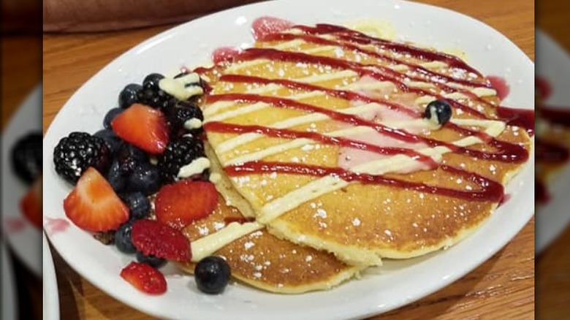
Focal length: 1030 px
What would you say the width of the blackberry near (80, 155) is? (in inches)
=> 1.0
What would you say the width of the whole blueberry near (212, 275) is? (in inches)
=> 0.6
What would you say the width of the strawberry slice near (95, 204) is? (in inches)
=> 1.0
